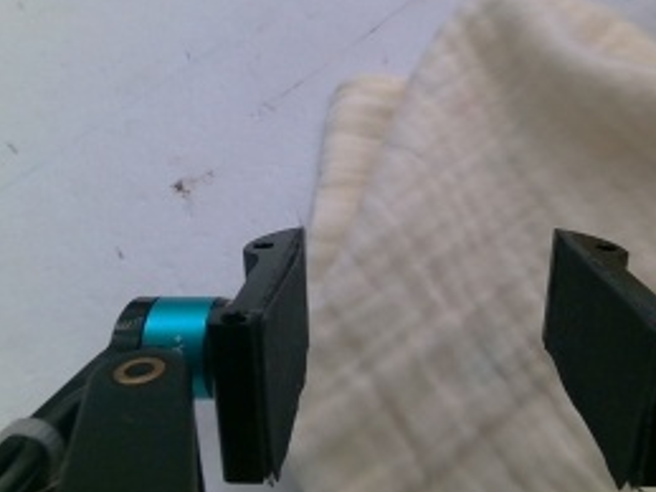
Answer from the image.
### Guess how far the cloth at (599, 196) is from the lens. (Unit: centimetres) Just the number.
16.2

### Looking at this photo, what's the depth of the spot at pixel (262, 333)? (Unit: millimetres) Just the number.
72

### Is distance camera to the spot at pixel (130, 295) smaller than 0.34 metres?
Yes

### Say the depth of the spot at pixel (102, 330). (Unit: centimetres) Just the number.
15.0

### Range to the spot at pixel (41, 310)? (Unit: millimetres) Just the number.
154

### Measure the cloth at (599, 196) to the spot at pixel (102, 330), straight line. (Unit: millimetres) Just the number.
147

